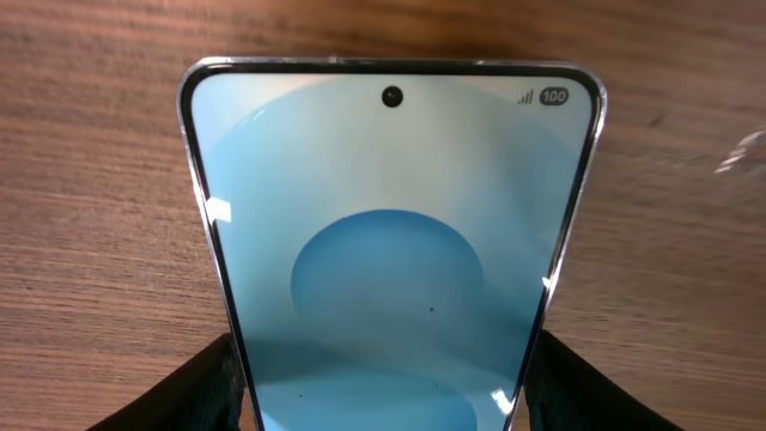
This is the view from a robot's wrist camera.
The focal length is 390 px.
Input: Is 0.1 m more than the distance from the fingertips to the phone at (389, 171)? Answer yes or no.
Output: yes
